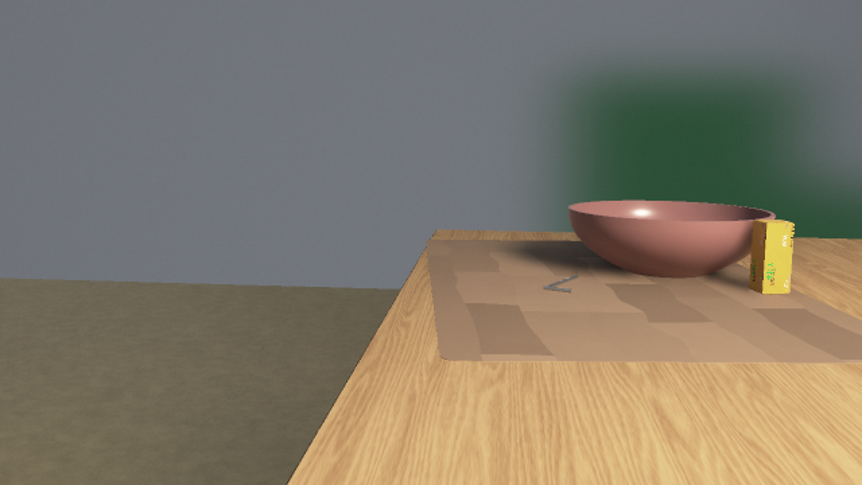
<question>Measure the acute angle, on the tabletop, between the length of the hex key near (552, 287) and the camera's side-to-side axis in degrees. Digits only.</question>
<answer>58</answer>
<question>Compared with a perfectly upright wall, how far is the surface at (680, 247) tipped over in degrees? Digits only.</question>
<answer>34</answer>
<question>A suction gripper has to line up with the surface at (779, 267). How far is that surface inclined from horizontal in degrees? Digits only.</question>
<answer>90</answer>
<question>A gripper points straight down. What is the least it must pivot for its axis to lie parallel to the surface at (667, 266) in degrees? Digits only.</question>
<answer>57</answer>
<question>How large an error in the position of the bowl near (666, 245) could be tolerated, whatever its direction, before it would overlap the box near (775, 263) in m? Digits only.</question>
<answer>0.005</answer>
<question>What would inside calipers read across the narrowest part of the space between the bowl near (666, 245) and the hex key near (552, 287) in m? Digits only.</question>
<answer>0.040</answer>
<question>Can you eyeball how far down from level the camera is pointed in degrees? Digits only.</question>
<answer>8</answer>
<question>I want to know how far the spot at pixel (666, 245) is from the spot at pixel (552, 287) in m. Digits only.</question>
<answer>0.132</answer>
